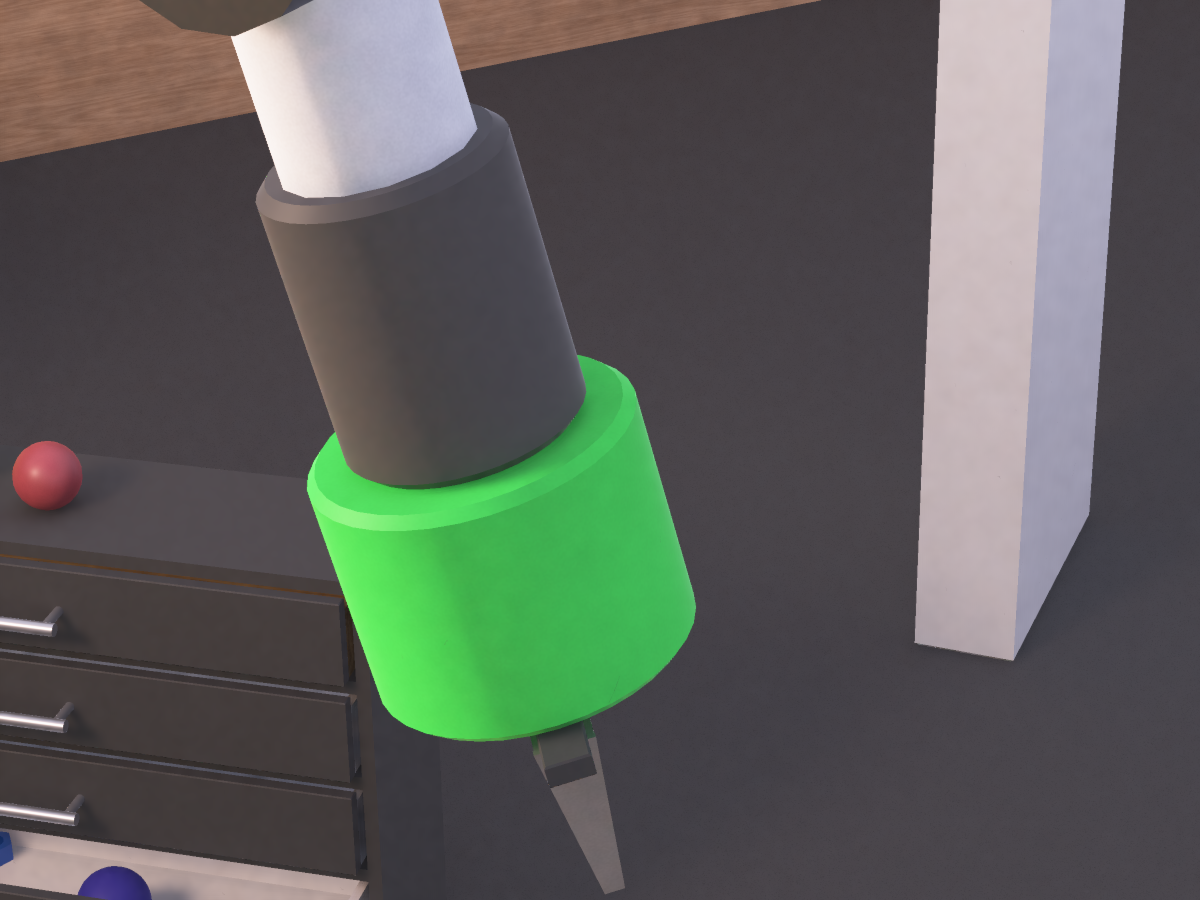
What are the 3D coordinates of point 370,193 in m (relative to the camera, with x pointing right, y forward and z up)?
(-0.050, 0.617, 0.056)

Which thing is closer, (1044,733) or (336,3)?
(336,3)

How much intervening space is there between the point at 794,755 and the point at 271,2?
2305 millimetres

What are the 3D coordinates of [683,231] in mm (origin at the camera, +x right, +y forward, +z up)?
(121, 4092, 316)

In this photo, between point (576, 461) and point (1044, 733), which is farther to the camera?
point (1044, 733)

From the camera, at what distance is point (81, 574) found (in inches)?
89.26

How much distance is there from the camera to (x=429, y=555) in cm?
64.2

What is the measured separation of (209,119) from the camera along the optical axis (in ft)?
14.91

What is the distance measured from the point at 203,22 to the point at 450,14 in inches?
163.42

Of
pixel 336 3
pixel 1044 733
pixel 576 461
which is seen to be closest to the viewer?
pixel 336 3

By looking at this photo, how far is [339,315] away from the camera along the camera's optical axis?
0.63m

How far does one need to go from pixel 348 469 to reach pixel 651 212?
3.51 m

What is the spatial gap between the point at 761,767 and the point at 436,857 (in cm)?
45.4

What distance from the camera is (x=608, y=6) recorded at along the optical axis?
4843 millimetres

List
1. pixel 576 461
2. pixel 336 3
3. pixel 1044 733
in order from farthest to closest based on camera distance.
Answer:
pixel 1044 733
pixel 576 461
pixel 336 3

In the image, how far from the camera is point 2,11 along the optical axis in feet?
14.10

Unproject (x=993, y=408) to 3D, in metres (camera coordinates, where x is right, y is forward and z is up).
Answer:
(0.399, 2.874, 0.042)

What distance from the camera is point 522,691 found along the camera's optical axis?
0.66 meters

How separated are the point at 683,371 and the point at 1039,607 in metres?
0.74

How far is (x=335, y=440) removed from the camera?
0.69m

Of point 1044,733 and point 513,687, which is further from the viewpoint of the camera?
point 1044,733

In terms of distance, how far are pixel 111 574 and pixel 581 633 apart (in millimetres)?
1657

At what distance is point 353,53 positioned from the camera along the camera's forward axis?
604 mm
